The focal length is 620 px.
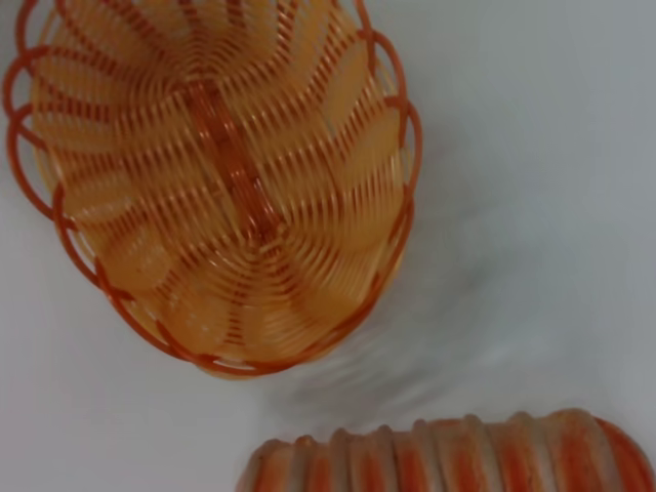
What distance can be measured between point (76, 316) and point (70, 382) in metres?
0.025

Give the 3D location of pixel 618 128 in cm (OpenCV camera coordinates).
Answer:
(11.3, -4.7, 25.0)

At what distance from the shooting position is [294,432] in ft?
0.729

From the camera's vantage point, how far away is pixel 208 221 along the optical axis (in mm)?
225

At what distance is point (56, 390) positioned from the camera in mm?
229

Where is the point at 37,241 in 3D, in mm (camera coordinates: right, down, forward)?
(-116, -2, 244)

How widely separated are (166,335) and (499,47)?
17.8 centimetres

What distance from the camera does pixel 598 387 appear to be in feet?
0.734

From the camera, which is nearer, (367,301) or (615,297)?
(367,301)

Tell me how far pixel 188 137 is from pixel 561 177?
14.5 cm

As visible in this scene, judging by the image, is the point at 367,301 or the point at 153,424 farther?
the point at 153,424

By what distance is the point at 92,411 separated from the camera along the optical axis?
226 millimetres

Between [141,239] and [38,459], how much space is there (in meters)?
0.087

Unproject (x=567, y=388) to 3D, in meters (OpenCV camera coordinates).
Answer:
(0.083, 0.051, 0.224)

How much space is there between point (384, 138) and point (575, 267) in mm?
90

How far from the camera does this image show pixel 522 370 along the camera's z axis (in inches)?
8.90

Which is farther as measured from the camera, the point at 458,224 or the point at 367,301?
the point at 458,224

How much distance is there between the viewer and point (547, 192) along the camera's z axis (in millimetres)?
244

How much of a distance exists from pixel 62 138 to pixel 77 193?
0.022 meters

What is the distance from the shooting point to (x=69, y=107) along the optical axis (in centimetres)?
22.3

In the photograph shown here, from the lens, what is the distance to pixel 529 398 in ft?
0.732
